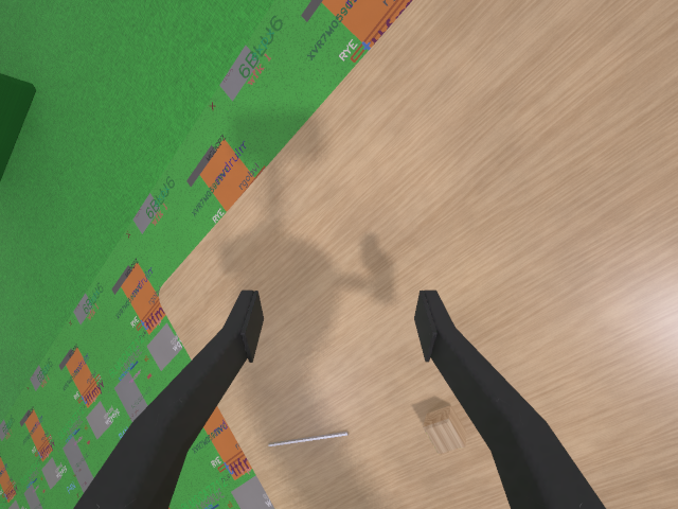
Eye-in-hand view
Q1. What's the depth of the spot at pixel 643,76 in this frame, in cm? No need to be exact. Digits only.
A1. 16

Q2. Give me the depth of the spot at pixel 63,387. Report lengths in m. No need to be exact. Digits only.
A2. 0.43

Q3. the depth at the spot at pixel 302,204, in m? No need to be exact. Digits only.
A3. 0.25

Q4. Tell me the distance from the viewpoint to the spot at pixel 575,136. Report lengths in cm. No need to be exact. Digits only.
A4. 17

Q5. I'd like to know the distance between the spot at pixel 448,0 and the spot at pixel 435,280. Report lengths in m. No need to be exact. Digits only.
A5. 0.18

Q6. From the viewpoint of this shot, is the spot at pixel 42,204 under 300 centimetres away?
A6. yes

